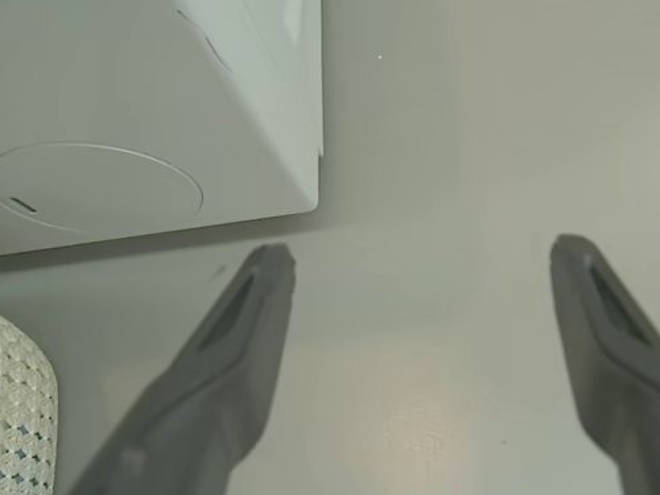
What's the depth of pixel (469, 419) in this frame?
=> Roughly 347 mm.
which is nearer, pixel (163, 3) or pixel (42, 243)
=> Pixel (163, 3).
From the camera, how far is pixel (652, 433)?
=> Roughly 72 mm.
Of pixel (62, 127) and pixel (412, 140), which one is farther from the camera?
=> Pixel (412, 140).
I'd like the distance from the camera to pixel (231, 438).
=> Roughly 87 mm.
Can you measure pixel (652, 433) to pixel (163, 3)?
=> Roughly 211 mm.
